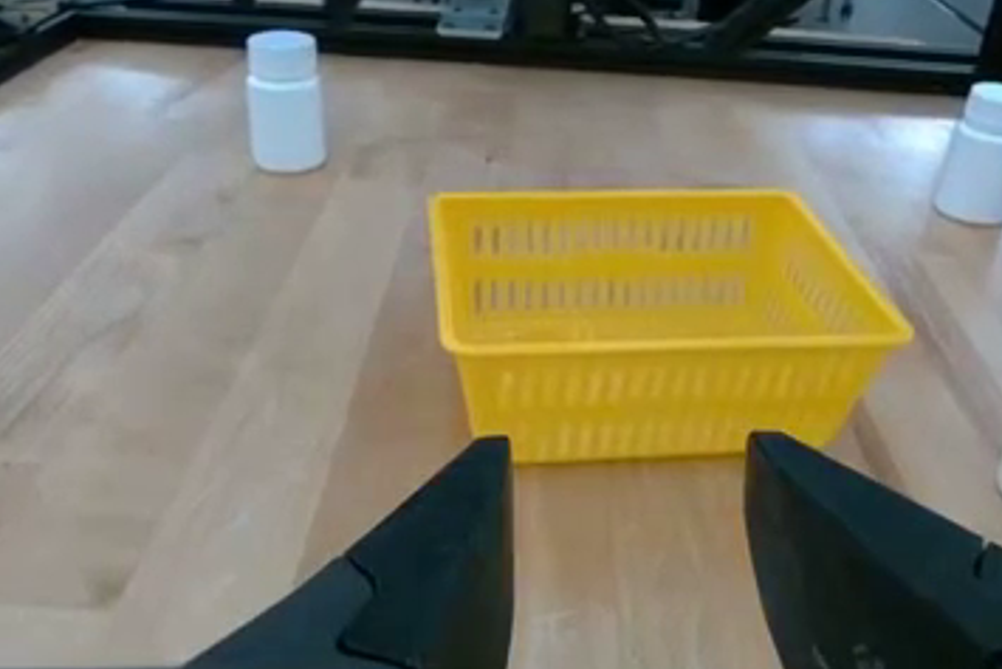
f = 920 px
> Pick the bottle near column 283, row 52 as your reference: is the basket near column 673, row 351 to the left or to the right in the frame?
Right
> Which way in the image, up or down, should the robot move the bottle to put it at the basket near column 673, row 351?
Down
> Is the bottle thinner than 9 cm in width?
Yes
